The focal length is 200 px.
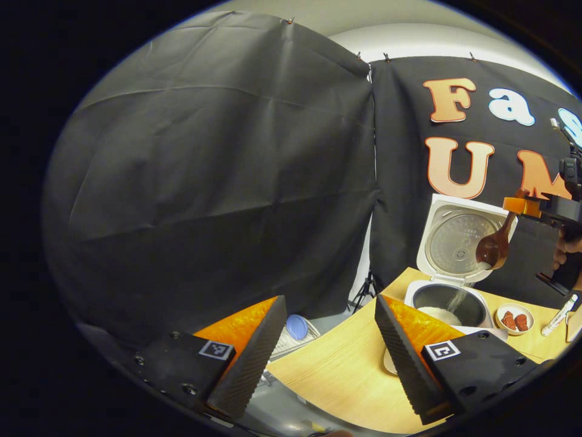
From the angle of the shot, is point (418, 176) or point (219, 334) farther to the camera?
point (418, 176)

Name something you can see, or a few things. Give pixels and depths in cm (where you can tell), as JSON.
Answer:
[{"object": "wooden spoon", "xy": [493, 246]}, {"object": "open rice cooker", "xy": [450, 303], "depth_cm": 35.8}, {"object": "table", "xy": [336, 371]}]

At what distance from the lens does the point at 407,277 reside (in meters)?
0.696

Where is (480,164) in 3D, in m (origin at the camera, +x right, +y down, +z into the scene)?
(0.771, -0.275, 0.487)

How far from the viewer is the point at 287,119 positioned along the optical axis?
1.885ft

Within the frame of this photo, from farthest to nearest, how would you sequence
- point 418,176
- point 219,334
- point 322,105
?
point 418,176, point 322,105, point 219,334

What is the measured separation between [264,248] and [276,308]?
535 mm

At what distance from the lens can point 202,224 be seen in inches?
19.32

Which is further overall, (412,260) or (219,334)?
(412,260)

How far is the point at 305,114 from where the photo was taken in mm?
620

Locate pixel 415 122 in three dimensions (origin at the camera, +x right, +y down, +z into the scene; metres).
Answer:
(0.631, -0.597, 0.759)

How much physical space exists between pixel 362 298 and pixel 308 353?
1130 mm

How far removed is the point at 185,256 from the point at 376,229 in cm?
101.2

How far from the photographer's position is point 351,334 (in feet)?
1.369

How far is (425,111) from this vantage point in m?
0.679

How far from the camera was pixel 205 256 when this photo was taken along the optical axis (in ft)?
1.697

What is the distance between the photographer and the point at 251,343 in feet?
0.262

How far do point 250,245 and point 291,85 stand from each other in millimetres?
644
